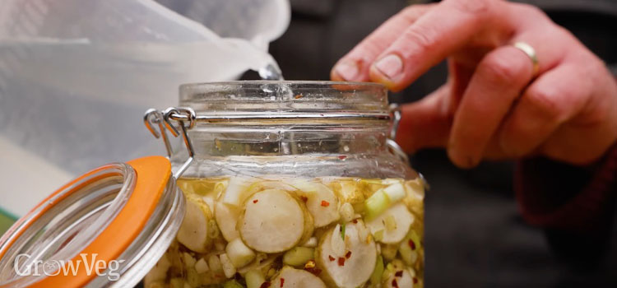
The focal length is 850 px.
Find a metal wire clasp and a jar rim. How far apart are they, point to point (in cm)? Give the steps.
Metal wire clasp: at (171, 127), depth ≈ 39.3 cm
Jar rim: at (285, 97), depth ≈ 38.1 cm
Offset in the image plane ≈ 5.4 cm
Depth offset = 39.3 - 38.1 = 1.2 cm
Distance = √(offset in the image plane² + depth offset²) = √(5.4² + 1.2²) = 5.5 cm
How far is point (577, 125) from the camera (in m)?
0.573
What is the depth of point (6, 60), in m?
0.439
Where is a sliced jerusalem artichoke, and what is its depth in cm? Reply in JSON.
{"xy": [274, 221], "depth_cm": 35.4}
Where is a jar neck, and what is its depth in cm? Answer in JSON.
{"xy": [289, 138], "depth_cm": 38.4}
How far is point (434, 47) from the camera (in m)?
0.472
